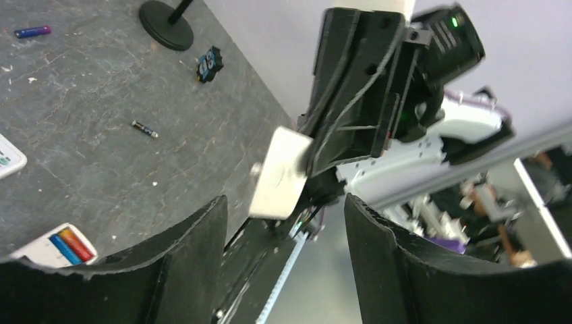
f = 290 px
which is deeper pixel (231, 53) or the red battery near (79, 247)

Pixel (231, 53).

Is it the case that pixel (232, 88) lies farther from the camera than the thin white flat cover near (280, 172)?

Yes.

Pixel (183, 29) is how far from the camera?

621 mm.

Tell me the distance from the viewpoint to pixel (39, 138).

355 mm.

What's the z-distance of the purple-blue battery near (32, 32) from the camera?

399 mm.

Relative to the camera, is the dark battery near (145, 129) farther off than pixel (47, 124)?

Yes.

Let me know the depth of pixel (162, 183).

452 mm.

